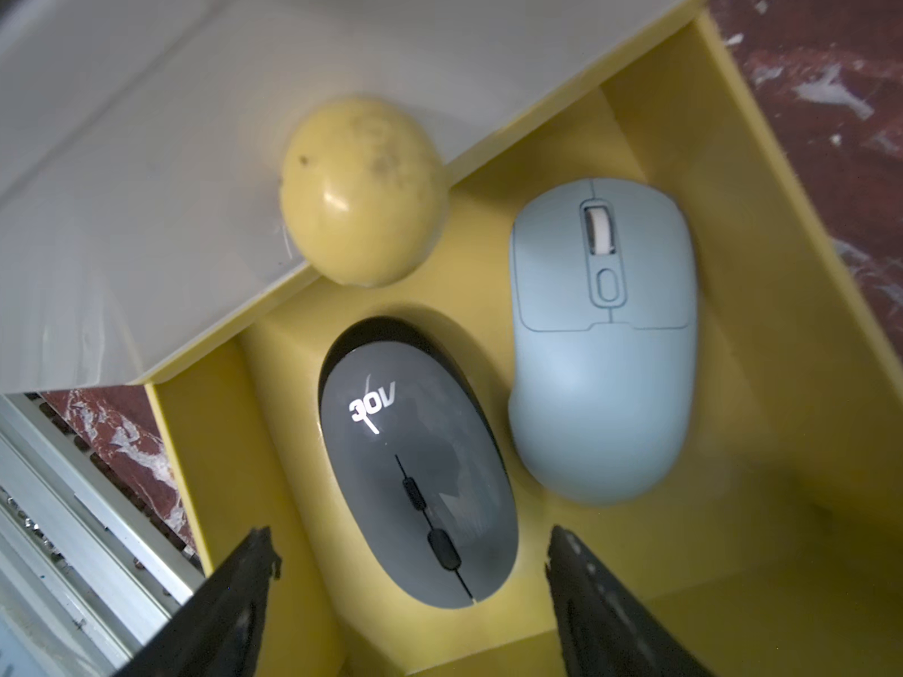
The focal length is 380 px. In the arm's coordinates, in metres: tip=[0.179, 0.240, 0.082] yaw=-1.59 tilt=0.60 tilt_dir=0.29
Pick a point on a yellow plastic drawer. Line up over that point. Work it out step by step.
Yellow plastic drawer: at (787, 551)
Going straight down, the gripper lands at: (431, 504)
Offset right in the picture ~ 0.125 m
Offset up in the picture ~ -0.017 m
Picture right, in the arm's axes = (cos(yaw), sin(yaw)) = (cos(-1.59), sin(-1.59)) = (-0.019, -1.000)
Picture up, in the arm's axes = (-sin(yaw), cos(yaw)) = (1.000, -0.019)
Move = offset right * picture right + offset up * picture up = 0.125 * (-0.019, -1.000) + (-0.017) * (1.000, -0.019) = (-0.019, -0.125) m
New position = tip + move = (0.179, 0.240) + (-0.019, -0.125) = (0.160, 0.115) m
Length of the move = sqrt((-0.019)**2 + (-0.125)**2) = 0.126 m
Lined up to begin with (within 0.02 m)? 0.126 >= 0.02, so no
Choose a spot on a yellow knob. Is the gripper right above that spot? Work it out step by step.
Yellow knob: at (362, 191)
Going straight down, the gripper lands at: (431, 504)
Offset right in the picture ~ 0.004 m
Offset up in the picture ~ 0.064 m
Picture right, in the arm's axes = (cos(yaw), sin(yaw)) = (cos(-1.59), sin(-1.59)) = (-0.019, -1.000)
Picture up, in the arm's axes = (-sin(yaw), cos(yaw)) = (1.000, -0.019)
Move = offset right * picture right + offset up * picture up = 0.004 * (-0.019, -1.000) + 0.064 * (1.000, -0.019) = (0.064, -0.005) m
New position = tip + move = (0.179, 0.240) + (0.064, -0.005) = (0.243, 0.235) m
Length of the move = sqrt(0.064**2 + (-0.005)**2) = 0.064 m
Lined up (within 0.02 m)? 0.064 >= 0.02, so no
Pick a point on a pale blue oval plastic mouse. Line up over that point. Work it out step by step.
Pale blue oval plastic mouse: at (603, 264)
Going straight down, the gripper lands at: (431, 504)
Offset right in the picture ~ 0.057 m
Offset up in the picture ~ 0.075 m
Picture right, in the arm's axes = (cos(yaw), sin(yaw)) = (cos(-1.59), sin(-1.59)) = (-0.019, -1.000)
Picture up, in the arm's axes = (-sin(yaw), cos(yaw)) = (1.000, -0.019)
Move = offset right * picture right + offset up * picture up = 0.057 * (-0.019, -1.000) + 0.075 * (1.000, -0.019) = (0.074, -0.058) m
New position = tip + move = (0.179, 0.240) + (0.074, -0.058) = (0.253, 0.182) m
Length of the move = sqrt(0.074**2 + (-0.058)**2) = 0.094 m
Lined up to begin with (within 0.02 m)? 0.094 >= 0.02, so no
